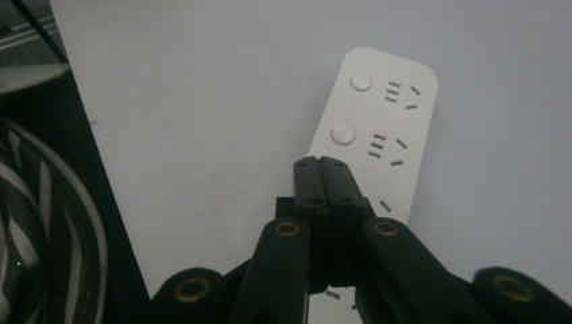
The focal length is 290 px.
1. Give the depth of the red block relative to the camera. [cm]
Not in frame.
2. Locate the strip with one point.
(385, 115)
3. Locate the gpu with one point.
No gpu visible.
